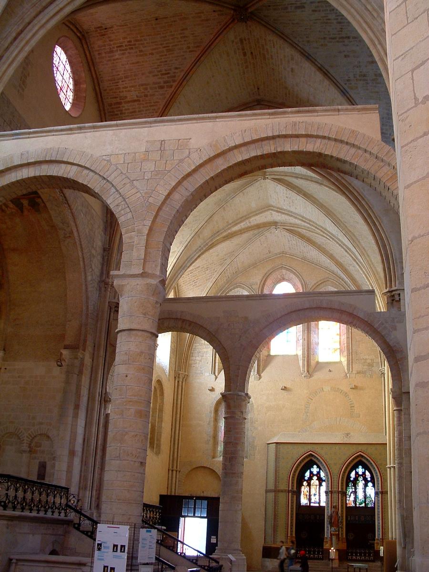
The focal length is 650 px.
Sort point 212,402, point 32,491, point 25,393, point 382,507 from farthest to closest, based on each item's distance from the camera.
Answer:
point 212,402 → point 382,507 → point 25,393 → point 32,491

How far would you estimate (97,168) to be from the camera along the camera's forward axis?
9633 millimetres

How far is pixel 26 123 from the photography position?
1252 cm

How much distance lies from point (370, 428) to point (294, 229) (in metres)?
6.80

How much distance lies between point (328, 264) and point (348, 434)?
5.71m

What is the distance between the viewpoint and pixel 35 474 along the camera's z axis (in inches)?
518

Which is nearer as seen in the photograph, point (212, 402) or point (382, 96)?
point (382, 96)

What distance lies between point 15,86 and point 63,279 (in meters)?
4.12

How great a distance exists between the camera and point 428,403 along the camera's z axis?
3.50 meters

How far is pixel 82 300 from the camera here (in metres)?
13.9

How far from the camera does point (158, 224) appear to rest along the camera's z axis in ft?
30.1

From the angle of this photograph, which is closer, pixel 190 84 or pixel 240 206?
pixel 190 84

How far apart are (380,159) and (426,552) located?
20.9ft

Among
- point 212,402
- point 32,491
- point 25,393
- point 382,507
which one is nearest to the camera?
point 32,491

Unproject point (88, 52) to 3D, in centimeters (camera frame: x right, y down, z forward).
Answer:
(-296, -549, 1518)

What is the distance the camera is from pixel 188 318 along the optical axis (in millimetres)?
14594

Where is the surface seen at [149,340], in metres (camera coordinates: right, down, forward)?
(-0.87, 0.72, 8.63)

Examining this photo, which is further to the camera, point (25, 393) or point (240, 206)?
point (240, 206)

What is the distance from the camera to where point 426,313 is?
3627 mm

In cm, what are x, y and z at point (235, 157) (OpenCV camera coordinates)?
(30, -187, 939)

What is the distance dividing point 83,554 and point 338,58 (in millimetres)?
11425

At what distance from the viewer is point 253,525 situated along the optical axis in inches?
787

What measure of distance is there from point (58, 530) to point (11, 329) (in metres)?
5.51
